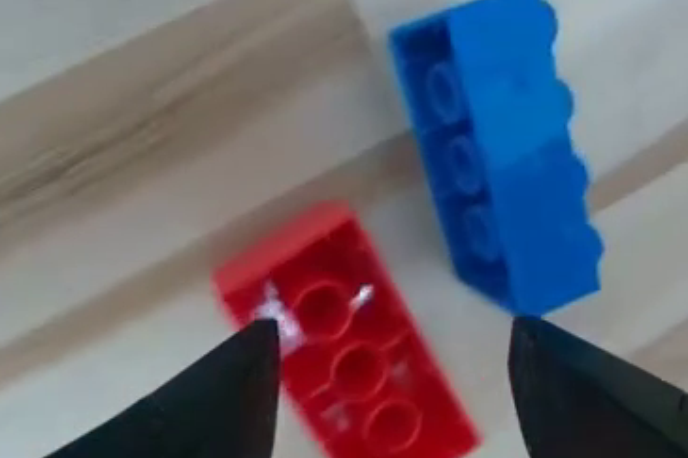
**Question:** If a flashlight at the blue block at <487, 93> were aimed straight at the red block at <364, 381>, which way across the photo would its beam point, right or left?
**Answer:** left

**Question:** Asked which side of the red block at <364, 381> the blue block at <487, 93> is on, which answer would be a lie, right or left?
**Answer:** left

